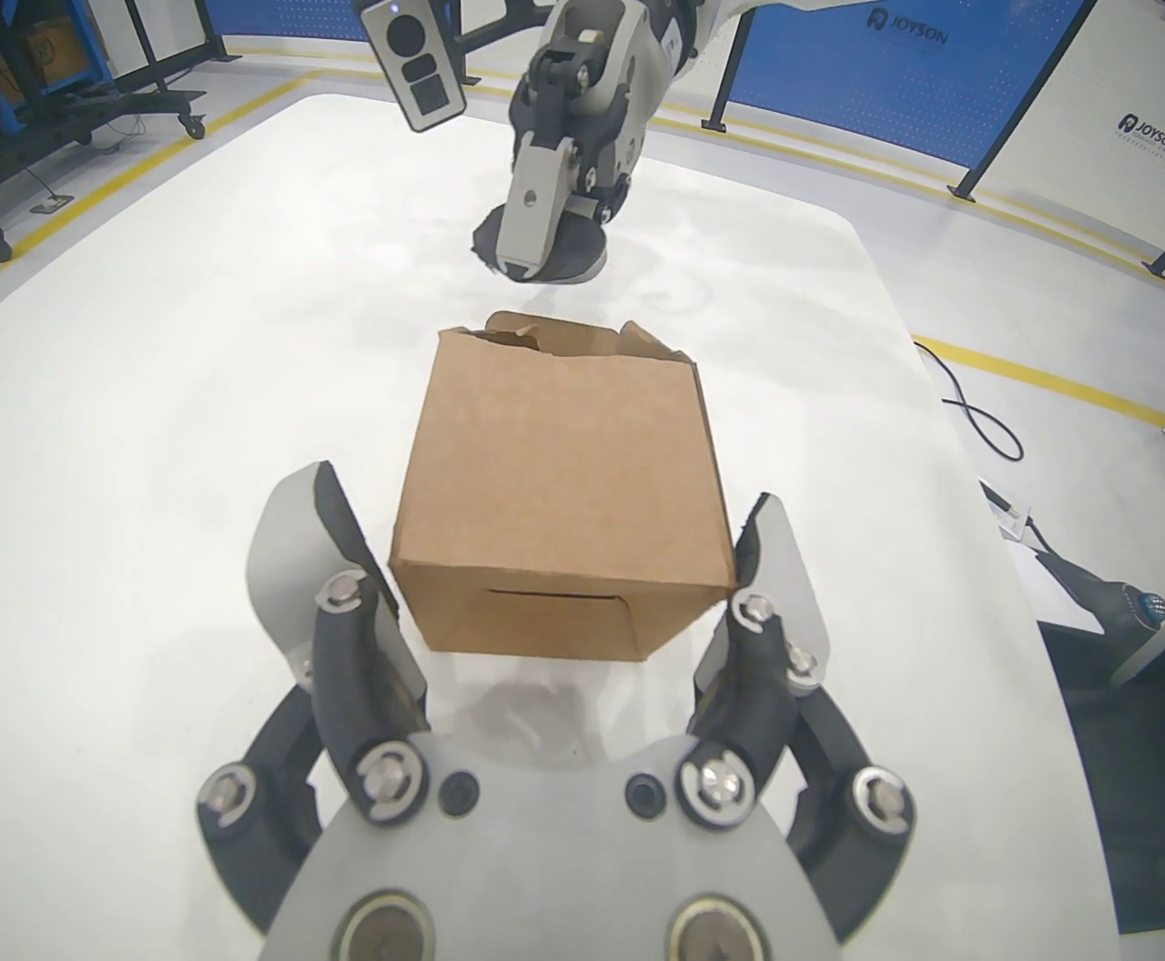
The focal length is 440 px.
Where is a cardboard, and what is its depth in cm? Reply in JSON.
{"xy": [560, 519], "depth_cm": 9.7}
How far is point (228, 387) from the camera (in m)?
0.210
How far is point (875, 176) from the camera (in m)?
2.299
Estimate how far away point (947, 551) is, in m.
0.213
